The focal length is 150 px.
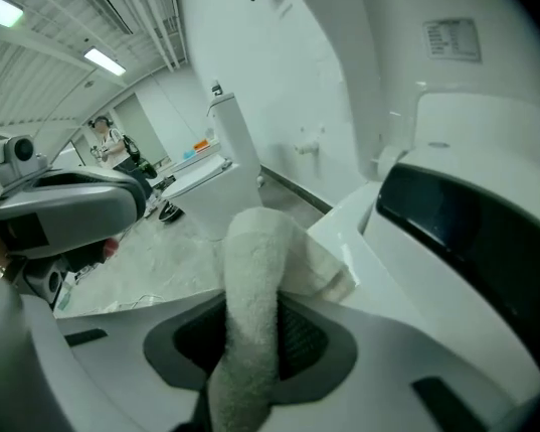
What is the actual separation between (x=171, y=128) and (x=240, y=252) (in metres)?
3.63

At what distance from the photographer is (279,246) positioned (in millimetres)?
104

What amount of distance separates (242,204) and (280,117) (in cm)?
52.9

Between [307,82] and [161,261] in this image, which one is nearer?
[307,82]

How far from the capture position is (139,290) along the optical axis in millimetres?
735

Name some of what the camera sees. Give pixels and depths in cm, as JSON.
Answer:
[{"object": "pale towelling cloth", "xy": [252, 266], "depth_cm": 9.4}]

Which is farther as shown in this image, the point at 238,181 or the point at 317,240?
the point at 238,181

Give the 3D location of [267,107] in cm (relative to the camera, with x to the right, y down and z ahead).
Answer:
(0.2, -64.3, 79.1)

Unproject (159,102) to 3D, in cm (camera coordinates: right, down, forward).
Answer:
(-211.1, -228.6, 210.6)

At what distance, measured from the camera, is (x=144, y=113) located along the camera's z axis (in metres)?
2.16

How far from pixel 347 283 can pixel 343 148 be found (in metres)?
0.51

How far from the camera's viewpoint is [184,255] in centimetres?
90.3

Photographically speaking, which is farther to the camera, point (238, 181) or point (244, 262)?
point (238, 181)

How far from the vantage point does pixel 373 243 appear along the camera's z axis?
102 mm

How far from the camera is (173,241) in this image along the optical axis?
3.502ft

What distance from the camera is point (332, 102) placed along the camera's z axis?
41.3 centimetres

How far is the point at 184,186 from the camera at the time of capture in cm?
65.9

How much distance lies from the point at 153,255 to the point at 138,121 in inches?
125.34
